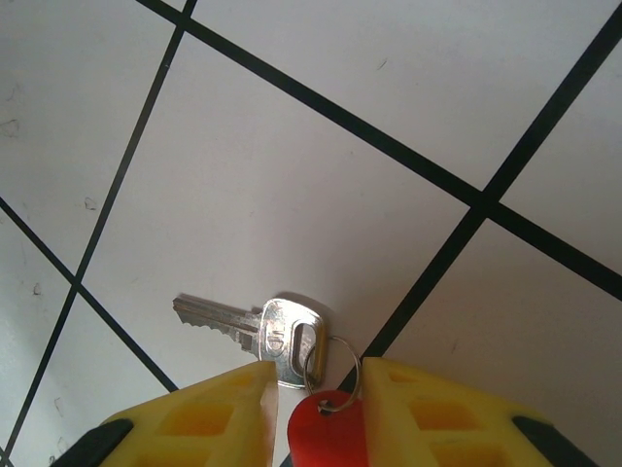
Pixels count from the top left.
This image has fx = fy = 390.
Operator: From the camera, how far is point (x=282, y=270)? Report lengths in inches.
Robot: 4.1 inches
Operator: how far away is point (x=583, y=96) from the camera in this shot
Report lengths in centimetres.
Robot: 7.4 centimetres
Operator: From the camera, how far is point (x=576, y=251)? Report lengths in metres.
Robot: 0.076 metres
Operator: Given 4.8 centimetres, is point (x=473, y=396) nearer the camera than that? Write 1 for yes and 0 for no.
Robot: 0
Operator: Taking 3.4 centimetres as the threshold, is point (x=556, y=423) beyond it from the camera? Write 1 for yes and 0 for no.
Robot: 1
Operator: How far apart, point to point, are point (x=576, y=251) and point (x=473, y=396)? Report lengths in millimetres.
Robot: 36 millimetres
